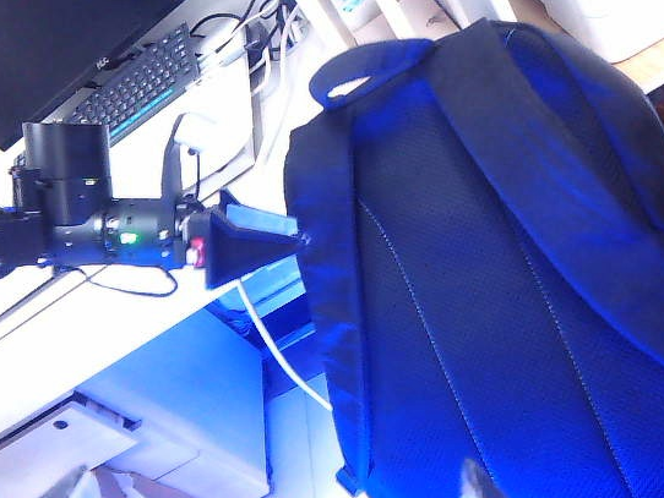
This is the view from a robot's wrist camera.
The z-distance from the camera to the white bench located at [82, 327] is 72.3 centimeters.
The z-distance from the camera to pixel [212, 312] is 146.3 centimeters.
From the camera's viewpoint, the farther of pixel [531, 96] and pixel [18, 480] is pixel [18, 480].
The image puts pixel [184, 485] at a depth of 117.2 centimeters.
